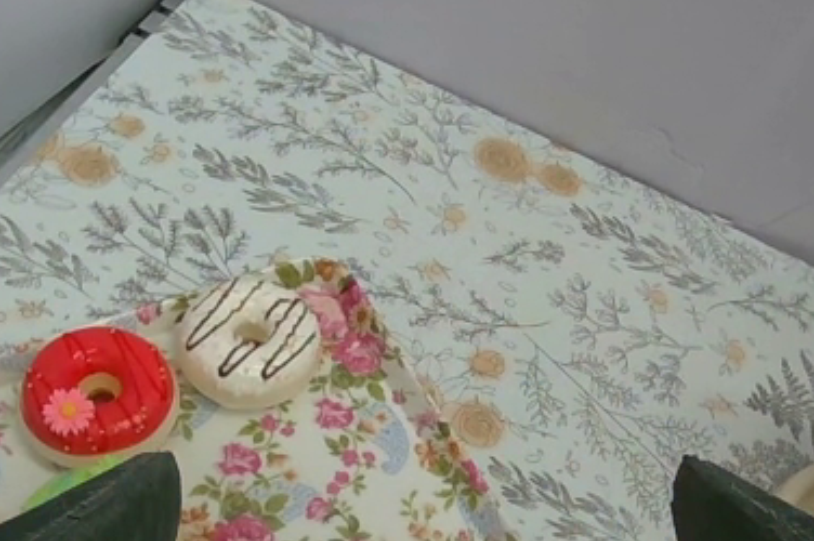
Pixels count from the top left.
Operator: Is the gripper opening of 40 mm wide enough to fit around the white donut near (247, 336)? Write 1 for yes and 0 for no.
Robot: 0
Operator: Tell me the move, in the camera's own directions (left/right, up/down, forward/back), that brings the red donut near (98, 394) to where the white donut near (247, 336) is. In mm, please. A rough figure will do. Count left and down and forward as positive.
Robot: [-58, -28, +37]
